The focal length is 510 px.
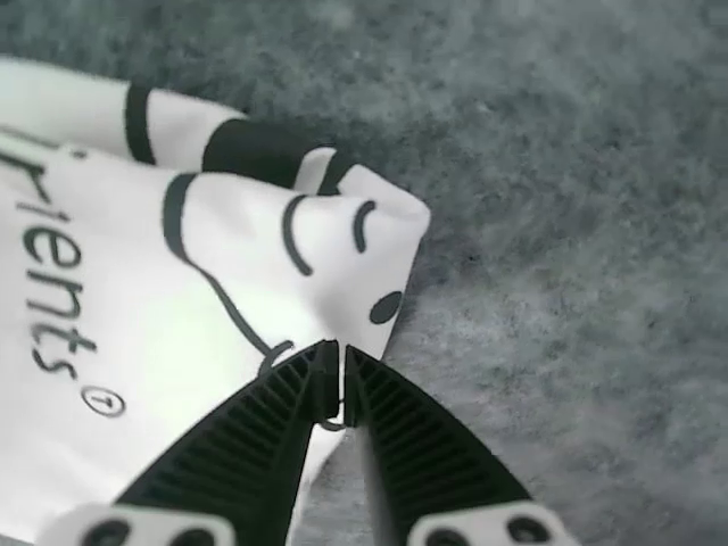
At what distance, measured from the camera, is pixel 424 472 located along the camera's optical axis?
0.09 meters

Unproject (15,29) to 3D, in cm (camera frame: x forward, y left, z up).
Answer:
(11.6, 8.2, 5.6)

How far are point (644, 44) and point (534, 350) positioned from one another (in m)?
0.09

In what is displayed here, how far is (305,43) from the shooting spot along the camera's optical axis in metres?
0.12

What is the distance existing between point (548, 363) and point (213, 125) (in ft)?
0.39

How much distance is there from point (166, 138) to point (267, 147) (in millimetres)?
22

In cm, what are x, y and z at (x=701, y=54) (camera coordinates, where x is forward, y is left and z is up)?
(11.5, -7.3, 4.9)

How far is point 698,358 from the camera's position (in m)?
0.16

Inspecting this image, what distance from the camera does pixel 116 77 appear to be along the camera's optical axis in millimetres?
121

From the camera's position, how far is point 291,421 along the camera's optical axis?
10.0cm

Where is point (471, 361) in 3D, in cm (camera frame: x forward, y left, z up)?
(16.1, -3.0, -2.8)

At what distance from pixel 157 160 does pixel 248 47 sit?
0.108 feet

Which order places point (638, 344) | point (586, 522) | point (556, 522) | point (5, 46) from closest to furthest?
point (556, 522), point (5, 46), point (638, 344), point (586, 522)

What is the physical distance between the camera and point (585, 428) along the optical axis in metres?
0.17

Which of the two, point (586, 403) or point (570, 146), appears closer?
point (570, 146)

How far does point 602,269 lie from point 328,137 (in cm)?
8.3

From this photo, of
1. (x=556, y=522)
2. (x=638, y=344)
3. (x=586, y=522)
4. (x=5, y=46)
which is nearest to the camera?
(x=556, y=522)

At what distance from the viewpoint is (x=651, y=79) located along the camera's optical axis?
0.12m

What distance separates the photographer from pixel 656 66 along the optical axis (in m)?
0.12

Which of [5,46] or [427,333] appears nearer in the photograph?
[5,46]

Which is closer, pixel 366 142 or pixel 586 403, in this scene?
pixel 366 142

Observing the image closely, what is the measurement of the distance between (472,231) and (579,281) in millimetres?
35

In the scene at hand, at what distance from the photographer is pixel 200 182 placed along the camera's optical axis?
0.354 ft
